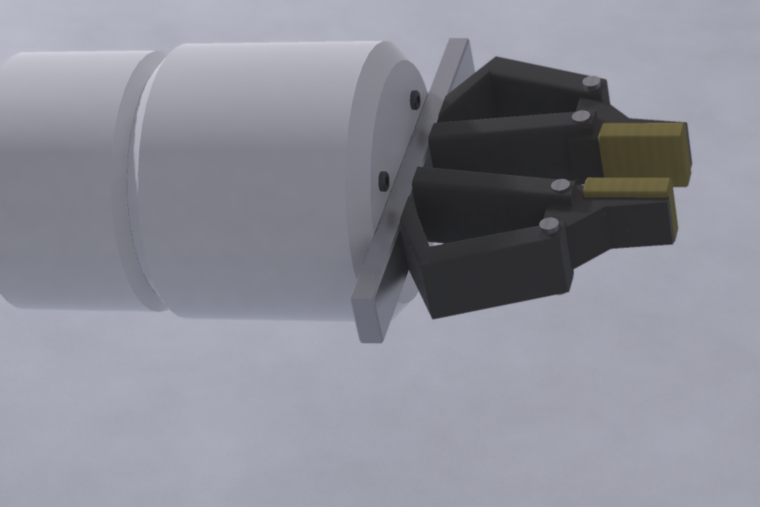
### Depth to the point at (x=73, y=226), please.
Around 0.629 m.

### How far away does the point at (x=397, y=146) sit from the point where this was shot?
Around 0.630 m.

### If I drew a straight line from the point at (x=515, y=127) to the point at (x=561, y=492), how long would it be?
Around 0.205 m.

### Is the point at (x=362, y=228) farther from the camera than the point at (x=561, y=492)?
No.

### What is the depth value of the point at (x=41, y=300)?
Around 0.652 m.

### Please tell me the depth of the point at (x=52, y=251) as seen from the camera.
Around 0.635 m.

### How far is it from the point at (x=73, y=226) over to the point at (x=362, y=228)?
Around 0.074 m.

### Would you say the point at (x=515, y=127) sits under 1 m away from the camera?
Yes.

